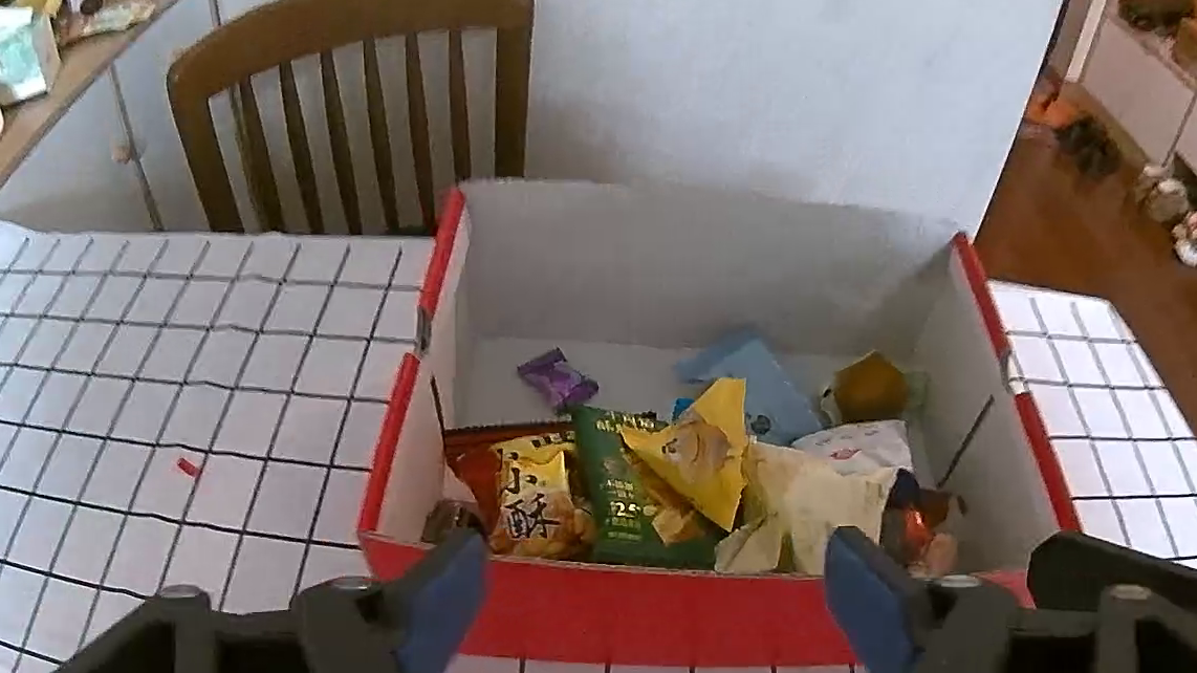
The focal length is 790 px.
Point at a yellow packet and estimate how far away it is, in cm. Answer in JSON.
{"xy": [700, 459], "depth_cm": 31.8}
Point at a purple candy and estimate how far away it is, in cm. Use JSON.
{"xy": [557, 377], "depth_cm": 44.2}
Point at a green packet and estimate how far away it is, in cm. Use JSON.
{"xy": [628, 485], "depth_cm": 31.9}
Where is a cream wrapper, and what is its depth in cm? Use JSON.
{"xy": [810, 506], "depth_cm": 31.6}
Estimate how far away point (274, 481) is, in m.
0.378
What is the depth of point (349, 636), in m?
0.082
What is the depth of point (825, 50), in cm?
109.1
